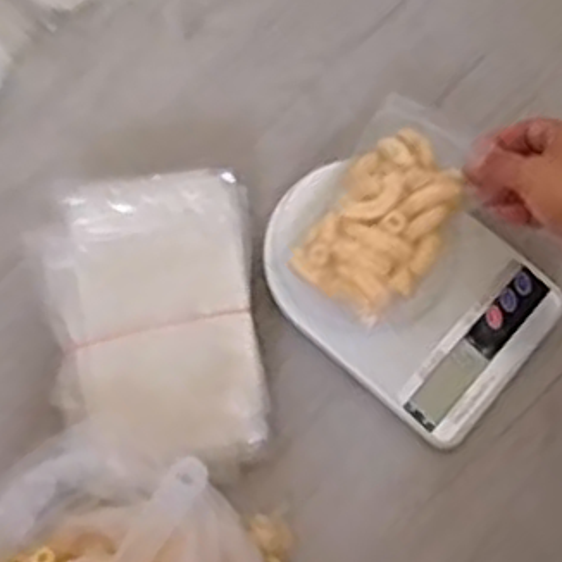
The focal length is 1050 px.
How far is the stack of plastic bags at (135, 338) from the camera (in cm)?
66.2
